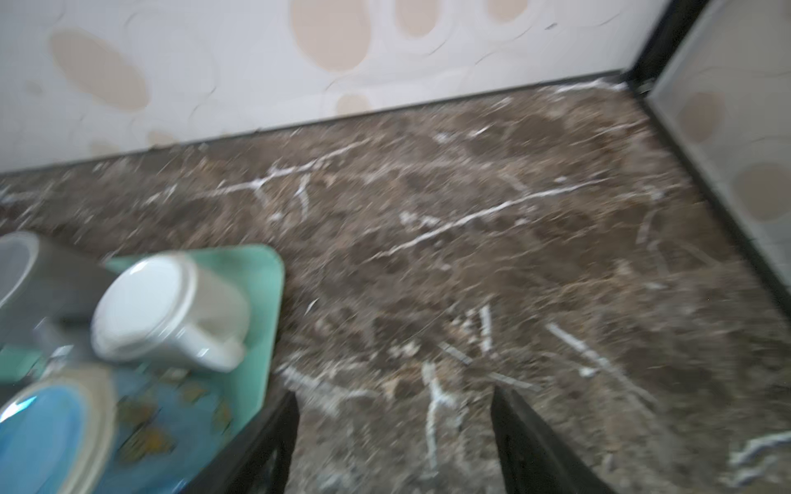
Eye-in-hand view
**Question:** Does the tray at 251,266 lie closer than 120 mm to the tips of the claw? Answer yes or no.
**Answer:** No.

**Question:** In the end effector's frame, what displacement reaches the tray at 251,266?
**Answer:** It's 16.3 cm to the left, 7.1 cm down and 20.5 cm forward in the gripper's frame.

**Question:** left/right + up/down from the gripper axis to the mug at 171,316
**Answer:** The alignment correction needed for the mug at 171,316 in gripper coordinates is 17.0 cm to the left and 5.1 cm down.

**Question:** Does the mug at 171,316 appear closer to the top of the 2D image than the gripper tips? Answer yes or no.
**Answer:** Yes.

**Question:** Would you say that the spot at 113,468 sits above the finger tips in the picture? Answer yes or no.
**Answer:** No.

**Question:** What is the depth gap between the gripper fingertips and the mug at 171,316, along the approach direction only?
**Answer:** 10.1 cm along the approach axis.

